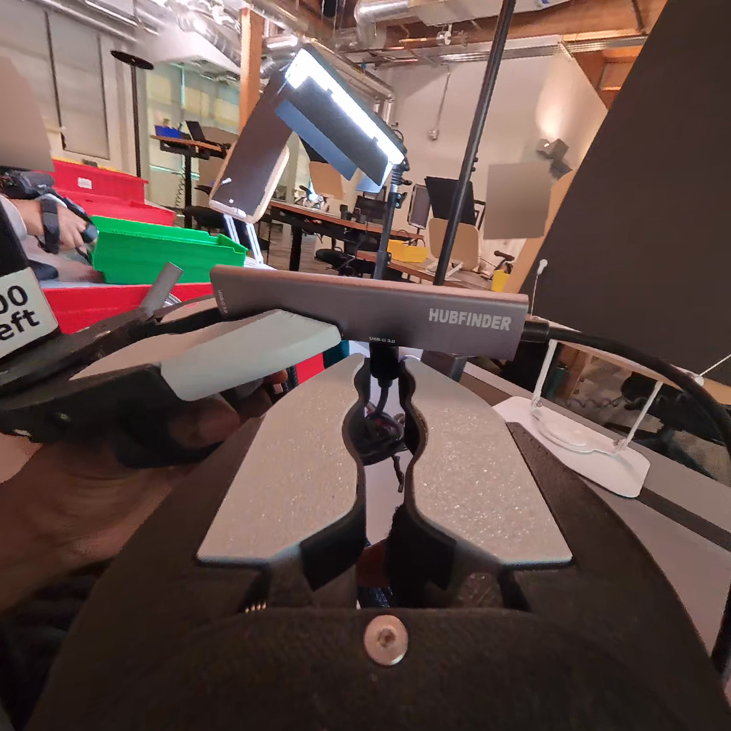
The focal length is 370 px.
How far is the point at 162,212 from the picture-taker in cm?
121.5

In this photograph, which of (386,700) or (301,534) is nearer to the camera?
(386,700)

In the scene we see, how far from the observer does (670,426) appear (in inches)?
67.46

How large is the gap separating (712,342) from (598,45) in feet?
16.504

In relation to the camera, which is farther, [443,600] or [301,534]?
[443,600]

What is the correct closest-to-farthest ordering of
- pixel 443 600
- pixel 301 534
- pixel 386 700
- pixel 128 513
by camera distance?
pixel 386 700 → pixel 301 534 → pixel 128 513 → pixel 443 600

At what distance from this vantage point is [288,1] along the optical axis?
4.603 metres

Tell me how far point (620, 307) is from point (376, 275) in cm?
67.7

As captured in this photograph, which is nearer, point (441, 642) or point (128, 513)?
point (441, 642)

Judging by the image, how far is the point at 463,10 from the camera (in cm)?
326.7

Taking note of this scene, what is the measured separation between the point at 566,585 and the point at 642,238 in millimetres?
552

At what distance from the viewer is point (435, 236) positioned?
2.169m

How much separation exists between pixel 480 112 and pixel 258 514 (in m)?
1.840

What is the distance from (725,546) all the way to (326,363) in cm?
52.7

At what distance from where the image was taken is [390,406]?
1.722ft

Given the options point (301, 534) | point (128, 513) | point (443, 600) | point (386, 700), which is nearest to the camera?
point (386, 700)

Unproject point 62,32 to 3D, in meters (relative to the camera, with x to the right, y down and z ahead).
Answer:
(-3.952, -4.357, 5.379)

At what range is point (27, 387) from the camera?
0.141m

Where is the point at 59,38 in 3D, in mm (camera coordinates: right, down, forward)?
(-3989, -4279, 5378)

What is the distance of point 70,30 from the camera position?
5407 mm

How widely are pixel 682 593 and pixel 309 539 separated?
43.4 cm

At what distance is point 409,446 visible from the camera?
0.105 metres

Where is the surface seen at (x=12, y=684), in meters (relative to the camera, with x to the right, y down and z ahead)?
(-0.169, 0.154, 0.181)
